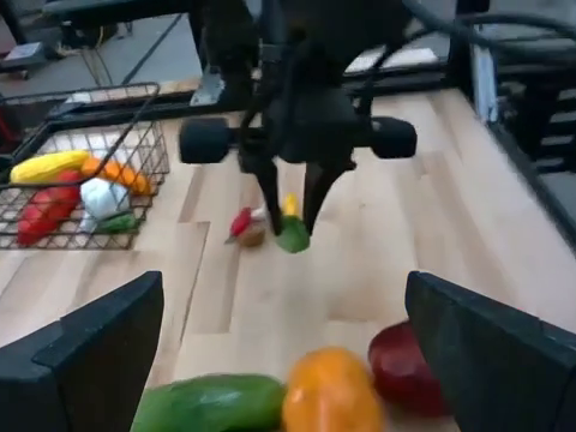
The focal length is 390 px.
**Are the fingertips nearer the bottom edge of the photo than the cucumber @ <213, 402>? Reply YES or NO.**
NO.

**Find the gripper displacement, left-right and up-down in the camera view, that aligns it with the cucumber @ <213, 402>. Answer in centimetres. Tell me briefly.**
Just 3.8 cm left and 16.1 cm down.

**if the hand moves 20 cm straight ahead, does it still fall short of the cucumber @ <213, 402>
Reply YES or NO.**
NO.

